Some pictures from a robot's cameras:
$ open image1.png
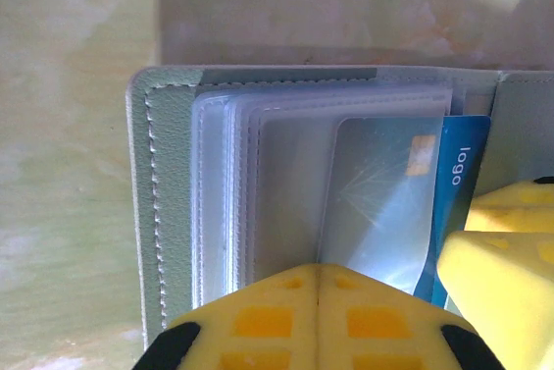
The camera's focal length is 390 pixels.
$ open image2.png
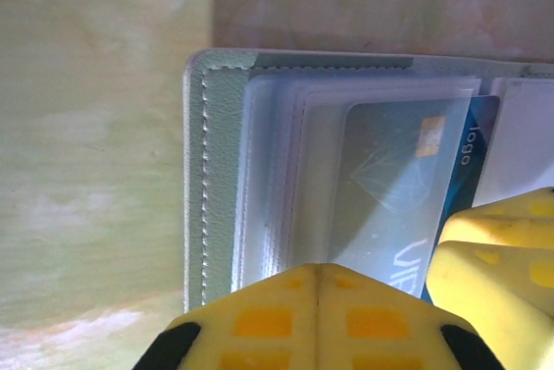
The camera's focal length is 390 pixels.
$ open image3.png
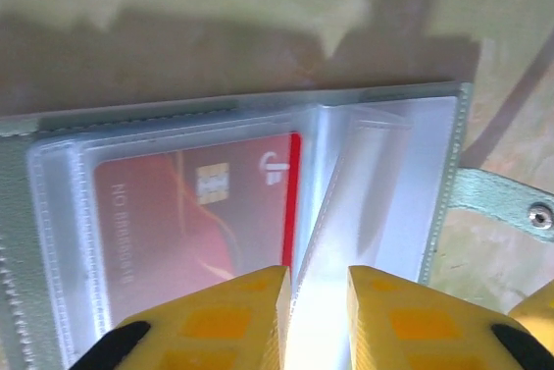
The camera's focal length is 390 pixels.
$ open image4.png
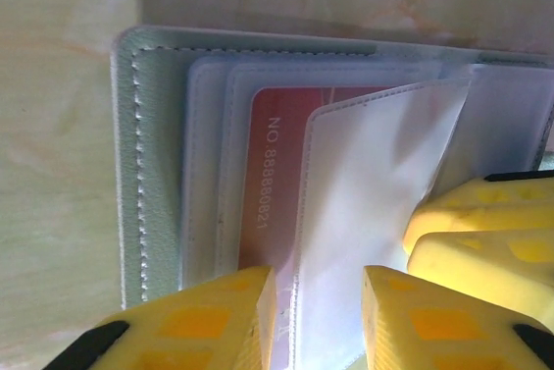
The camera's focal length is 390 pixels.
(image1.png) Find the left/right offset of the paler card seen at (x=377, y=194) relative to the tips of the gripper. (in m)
0.015 metres right

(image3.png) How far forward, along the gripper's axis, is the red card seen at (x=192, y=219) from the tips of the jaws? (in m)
0.009 metres

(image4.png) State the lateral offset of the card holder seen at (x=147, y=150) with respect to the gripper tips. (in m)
0.034 metres left

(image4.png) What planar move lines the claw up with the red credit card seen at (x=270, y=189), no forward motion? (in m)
0.011 metres left, 0.020 metres up

